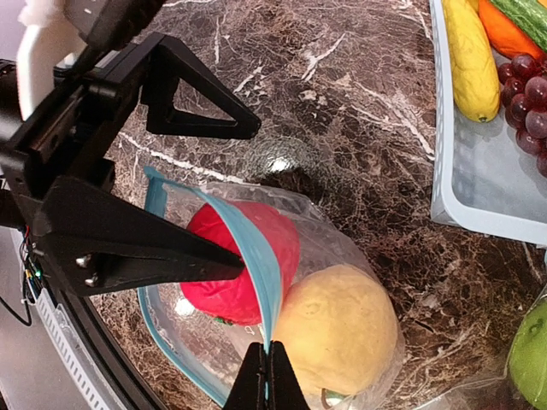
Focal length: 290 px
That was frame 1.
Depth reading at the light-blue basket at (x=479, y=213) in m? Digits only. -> 0.114
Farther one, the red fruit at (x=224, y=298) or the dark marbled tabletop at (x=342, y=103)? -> dark marbled tabletop
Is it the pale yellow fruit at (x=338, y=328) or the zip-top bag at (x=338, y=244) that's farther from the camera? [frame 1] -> zip-top bag
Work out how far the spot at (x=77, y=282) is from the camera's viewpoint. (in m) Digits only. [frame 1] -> 0.100
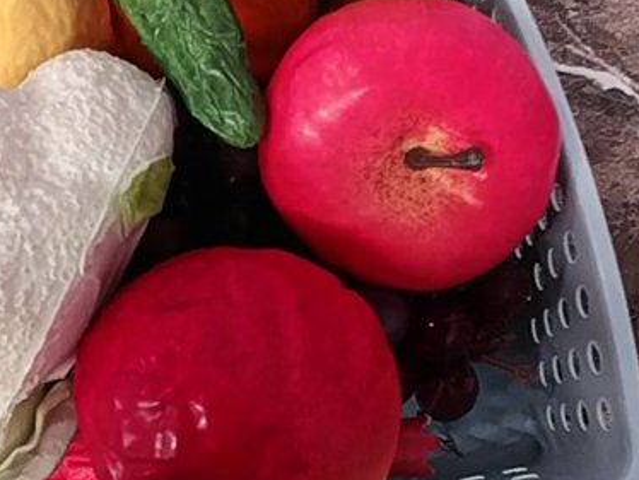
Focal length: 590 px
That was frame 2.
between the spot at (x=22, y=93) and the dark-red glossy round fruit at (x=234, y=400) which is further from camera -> spot at (x=22, y=93)
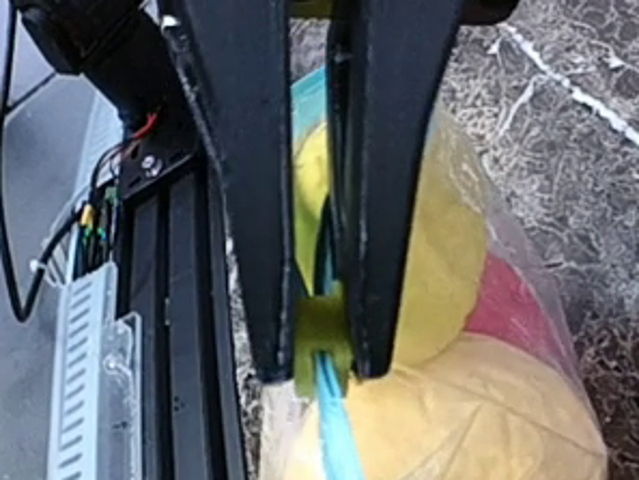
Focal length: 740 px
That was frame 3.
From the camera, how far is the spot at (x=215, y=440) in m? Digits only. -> 0.317
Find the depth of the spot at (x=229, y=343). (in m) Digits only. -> 0.347
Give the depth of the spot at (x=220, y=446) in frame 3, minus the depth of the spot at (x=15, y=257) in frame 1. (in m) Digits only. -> -0.093
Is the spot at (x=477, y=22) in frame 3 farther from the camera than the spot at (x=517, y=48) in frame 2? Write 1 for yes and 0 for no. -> 1
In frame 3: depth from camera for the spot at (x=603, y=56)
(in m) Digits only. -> 0.322
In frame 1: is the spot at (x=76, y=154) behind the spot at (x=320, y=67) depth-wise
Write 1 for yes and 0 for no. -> 0
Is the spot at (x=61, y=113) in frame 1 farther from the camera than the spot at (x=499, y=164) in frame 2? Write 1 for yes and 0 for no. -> 0
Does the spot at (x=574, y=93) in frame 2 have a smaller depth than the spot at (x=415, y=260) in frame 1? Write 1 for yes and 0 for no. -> 0
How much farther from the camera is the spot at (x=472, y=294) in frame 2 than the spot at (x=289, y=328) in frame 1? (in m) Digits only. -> 0.036
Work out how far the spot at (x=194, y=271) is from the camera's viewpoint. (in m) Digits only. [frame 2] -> 0.116
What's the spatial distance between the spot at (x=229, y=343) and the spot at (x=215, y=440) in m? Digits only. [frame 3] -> 0.049
